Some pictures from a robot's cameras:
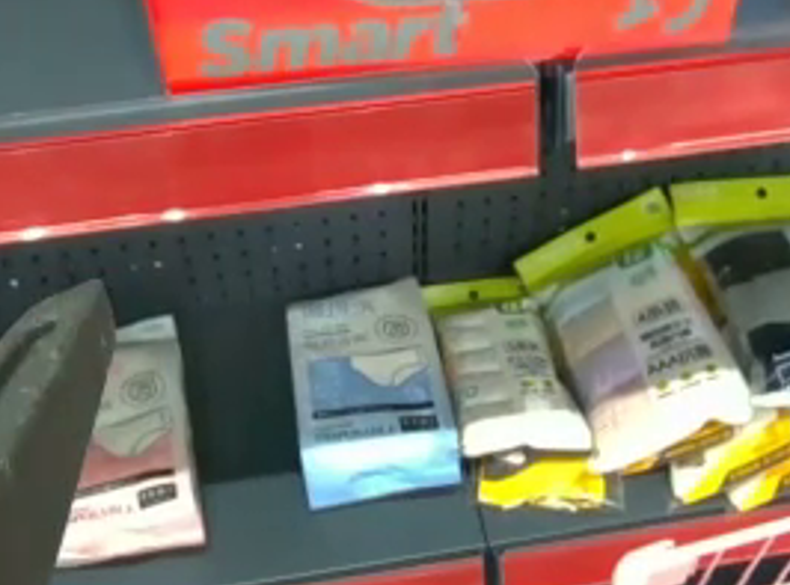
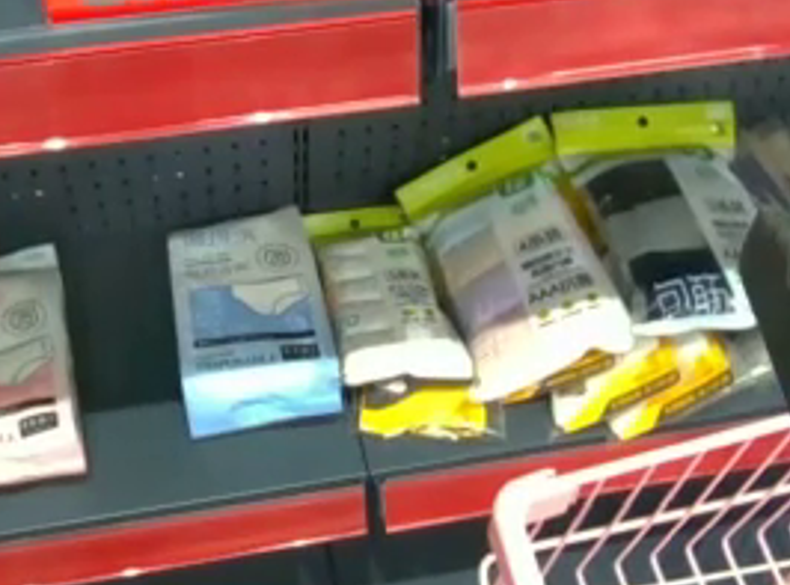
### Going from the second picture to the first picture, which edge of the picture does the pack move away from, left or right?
Left

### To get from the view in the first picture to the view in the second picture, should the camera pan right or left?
Right

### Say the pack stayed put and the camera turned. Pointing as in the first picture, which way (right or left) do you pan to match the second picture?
Right

